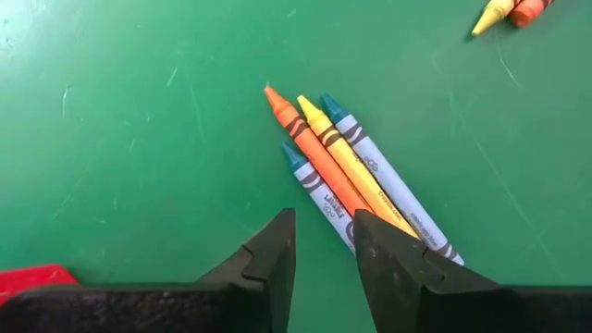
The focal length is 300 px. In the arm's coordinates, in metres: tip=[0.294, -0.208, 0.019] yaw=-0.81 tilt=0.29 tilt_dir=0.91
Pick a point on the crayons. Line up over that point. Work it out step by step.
Crayons: at (356, 176)
Going straight down, the gripper lands at: (324, 212)
Gap right in the picture ~ 0.013 m
Gap up in the picture ~ 0.015 m
Picture right, in the arm's axes = (cos(yaw), sin(yaw)) = (cos(-0.81), sin(-0.81)) = (0.689, -0.724)
Picture up, in the arm's axes = (-sin(yaw), cos(yaw)) = (0.724, 0.689)
Move = gap right * picture right + gap up * picture up = 0.013 * (0.689, -0.724) + 0.015 * (0.724, 0.689) = (0.020, 0.001) m
New position = tip + move = (0.294, -0.208) + (0.020, 0.001) = (0.314, -0.207) m
Length of the move = sqrt(0.020**2 + 0.001**2) = 0.02002 m
Lined up already (within 0.02 m)? 0.02002 >= 0.02, so no
